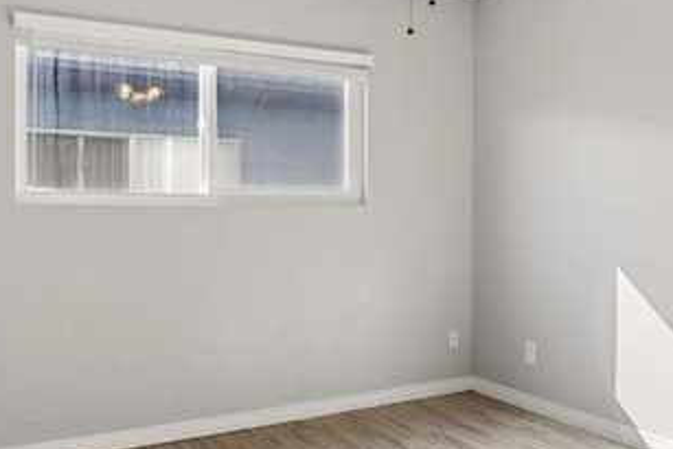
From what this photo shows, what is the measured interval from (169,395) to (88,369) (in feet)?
1.35

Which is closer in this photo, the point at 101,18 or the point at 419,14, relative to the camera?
the point at 101,18

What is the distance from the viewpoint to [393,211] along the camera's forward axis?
439 cm

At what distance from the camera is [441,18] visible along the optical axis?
14.8 ft

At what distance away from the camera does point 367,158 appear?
432 cm

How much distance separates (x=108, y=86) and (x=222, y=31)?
25.0 inches

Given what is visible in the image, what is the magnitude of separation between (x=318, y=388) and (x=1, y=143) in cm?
202

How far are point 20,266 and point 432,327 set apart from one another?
7.50ft

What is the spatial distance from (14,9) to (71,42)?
10.2 inches

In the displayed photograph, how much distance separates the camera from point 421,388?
447 cm

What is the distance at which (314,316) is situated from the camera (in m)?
4.17

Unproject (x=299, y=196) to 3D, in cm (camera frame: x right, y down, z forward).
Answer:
(-20, -16, 419)

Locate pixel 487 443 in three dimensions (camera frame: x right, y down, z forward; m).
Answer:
(0.76, 1.09, 3.60)

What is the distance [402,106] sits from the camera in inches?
173

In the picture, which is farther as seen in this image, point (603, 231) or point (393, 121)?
point (393, 121)

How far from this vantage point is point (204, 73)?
13.0 feet

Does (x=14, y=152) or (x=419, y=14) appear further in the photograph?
(x=419, y=14)

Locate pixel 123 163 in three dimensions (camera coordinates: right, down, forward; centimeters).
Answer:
(-104, -30, 380)

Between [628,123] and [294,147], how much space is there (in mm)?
1823

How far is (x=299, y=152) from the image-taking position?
4236 millimetres

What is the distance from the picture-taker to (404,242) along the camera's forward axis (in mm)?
4419
